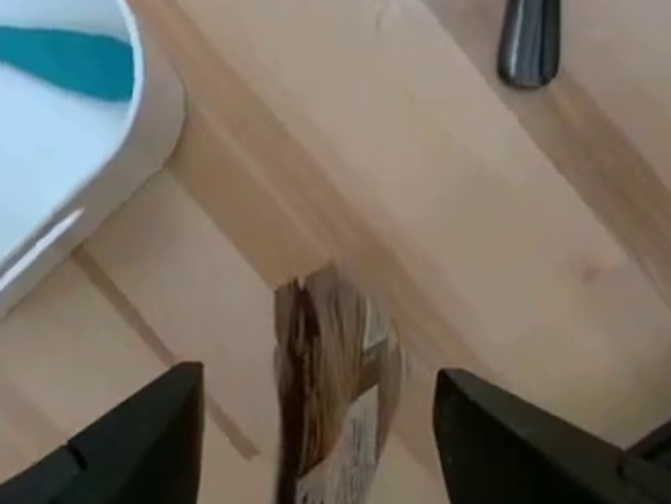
- What's the distance between the gripper's fingertips and the black spoon at (531, 25)?
- ~14 cm.
